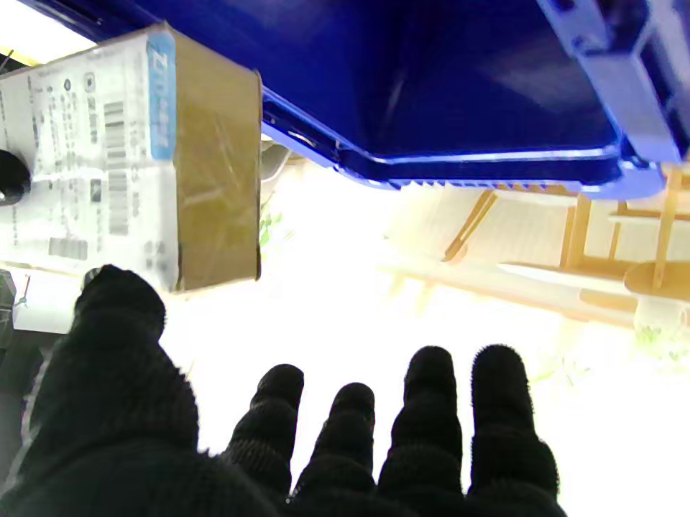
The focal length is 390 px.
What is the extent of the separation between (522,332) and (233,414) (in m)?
0.527

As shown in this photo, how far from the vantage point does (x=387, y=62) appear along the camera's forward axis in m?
0.293

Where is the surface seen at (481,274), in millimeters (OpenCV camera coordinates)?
(212, 26, 629)

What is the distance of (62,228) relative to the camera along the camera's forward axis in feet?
0.462

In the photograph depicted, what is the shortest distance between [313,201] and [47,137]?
0.665 m

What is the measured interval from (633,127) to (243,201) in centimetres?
13.7

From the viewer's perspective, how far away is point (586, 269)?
22.03 inches

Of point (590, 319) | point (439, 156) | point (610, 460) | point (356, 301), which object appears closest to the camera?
point (439, 156)

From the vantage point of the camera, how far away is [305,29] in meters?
0.249

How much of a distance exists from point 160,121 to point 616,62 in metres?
0.130

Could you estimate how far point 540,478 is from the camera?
0.311 feet

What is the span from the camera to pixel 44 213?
143 mm

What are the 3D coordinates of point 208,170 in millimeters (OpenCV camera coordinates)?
(-46, -30, 132)

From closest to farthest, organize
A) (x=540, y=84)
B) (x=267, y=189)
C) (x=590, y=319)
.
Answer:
(x=540, y=84) < (x=590, y=319) < (x=267, y=189)

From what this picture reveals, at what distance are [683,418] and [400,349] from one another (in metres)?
0.343

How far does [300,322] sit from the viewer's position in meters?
0.744

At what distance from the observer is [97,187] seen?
0.132 metres

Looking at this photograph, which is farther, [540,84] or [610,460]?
[610,460]

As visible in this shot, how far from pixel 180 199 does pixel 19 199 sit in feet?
0.258

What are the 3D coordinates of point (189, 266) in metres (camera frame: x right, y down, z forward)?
(-0.051, 0.003, 0.126)

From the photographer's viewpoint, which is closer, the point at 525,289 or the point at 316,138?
the point at 316,138

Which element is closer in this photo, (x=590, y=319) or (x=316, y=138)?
(x=316, y=138)

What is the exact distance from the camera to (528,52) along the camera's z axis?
0.230m
